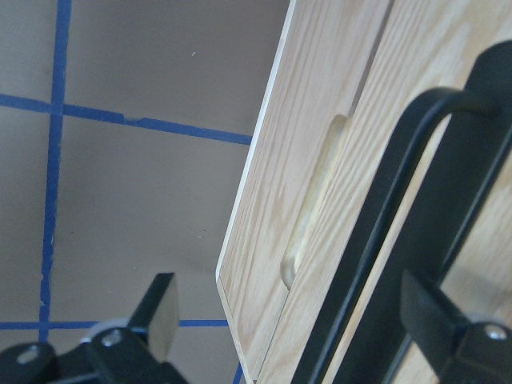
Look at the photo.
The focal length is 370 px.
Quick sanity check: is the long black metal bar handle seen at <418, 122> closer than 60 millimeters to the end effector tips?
no

